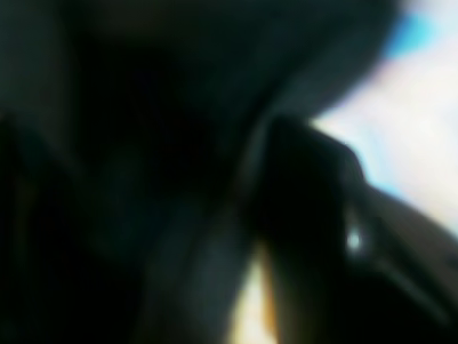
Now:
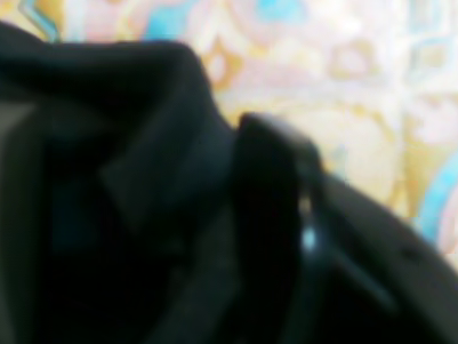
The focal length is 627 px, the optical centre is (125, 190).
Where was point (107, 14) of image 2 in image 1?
out of view
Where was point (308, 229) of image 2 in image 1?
on the gripper
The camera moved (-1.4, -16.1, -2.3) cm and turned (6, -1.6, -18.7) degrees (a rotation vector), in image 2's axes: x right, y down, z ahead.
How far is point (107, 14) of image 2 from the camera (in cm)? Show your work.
Match in image 1: out of view, so can't triangulate
Depth by eye ~ 19.1 cm
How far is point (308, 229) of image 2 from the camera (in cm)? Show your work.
Match in image 1: it moves with the camera, so can't triangulate
Depth by eye ~ 8.2 cm
